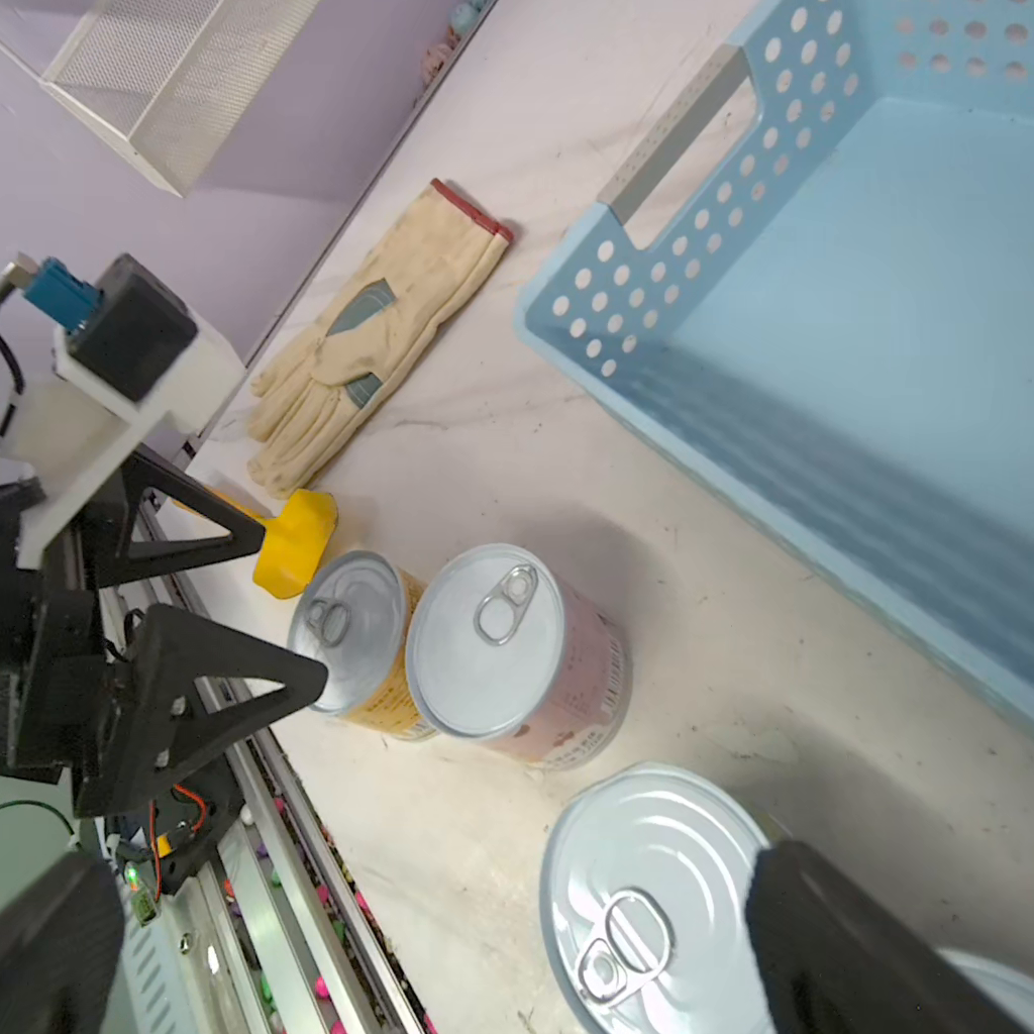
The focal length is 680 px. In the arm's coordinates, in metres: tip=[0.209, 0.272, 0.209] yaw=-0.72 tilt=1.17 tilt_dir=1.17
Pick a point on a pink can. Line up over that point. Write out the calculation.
Pink can: pixel (515, 657)
Going straight down, the gripper lands at: (725, 942)
Error right in the image ≈ -0.058 m
Error up in the image ≈ 0.089 m
Image right, in the arm's axes = (cos(yaw), sin(yaw)) = (cos(-0.72), sin(-0.72)) = (0.752, -0.659)
Image up, in the arm's axes = (-sin(yaw), cos(yaw)) = (0.659, 0.752)
Move = error right × image right + error up × image up = -0.058 × (0.752, -0.659) + 0.089 × (0.659, 0.752) = (0.015, 0.105) m
Goal = tip + move = (0.209, 0.272) + (0.015, 0.105) = (0.224, 0.377) m
Distance to move = √(0.015² + 0.105²) = 0.106 m
Lined up before the move (within 0.02 m)? 0.106 ≥ 0.02, so no
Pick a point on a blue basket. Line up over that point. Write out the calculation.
Blue basket: pixel (979, 325)
Going straight down, the gripper lands at: (725, 942)
Error right in the image ≈ 0.125 m
Error up in the image ≈ 0.188 m
Image right, in the arm's axes = (cos(yaw), sin(yaw)) = (cos(-0.72), sin(-0.72)) = (0.752, -0.659)
Image up, in the arm's axes = (-sin(yaw), cos(yaw)) = (0.659, 0.752)
Move = error right × image right + error up × image up = 0.125 × (0.752, -0.659) + 0.188 × (0.659, 0.752) = (0.218, 0.059) m
Goal = tip + move = (0.209, 0.272) + (0.218, 0.059) = (0.427, 0.331) m
Distance to move = √(0.218² + 0.059²) = 0.226 m
Lined up before the move (within 0.02 m)? 0.226 ≥ 0.02, so no
